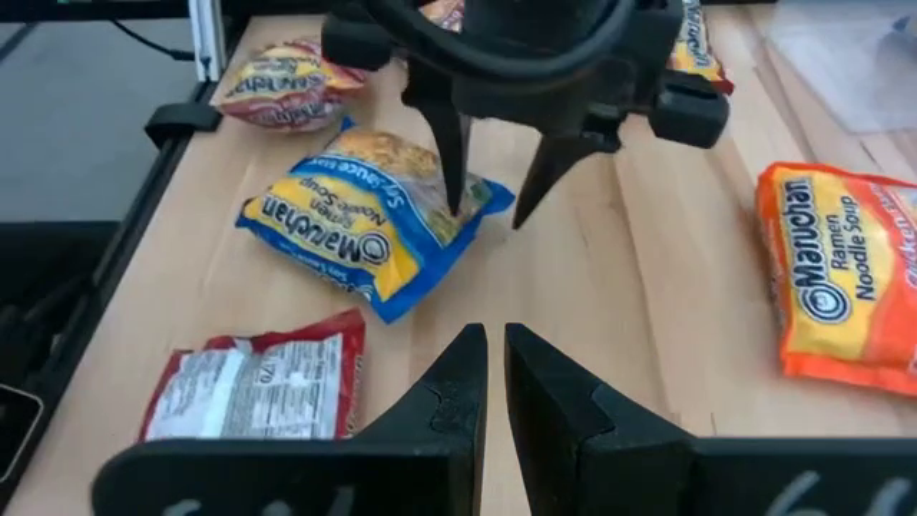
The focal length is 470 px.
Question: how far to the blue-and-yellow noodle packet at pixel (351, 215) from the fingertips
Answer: 7.2 in

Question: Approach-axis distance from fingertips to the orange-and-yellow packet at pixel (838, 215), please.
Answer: 6.4 in

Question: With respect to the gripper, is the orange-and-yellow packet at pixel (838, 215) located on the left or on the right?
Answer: Right

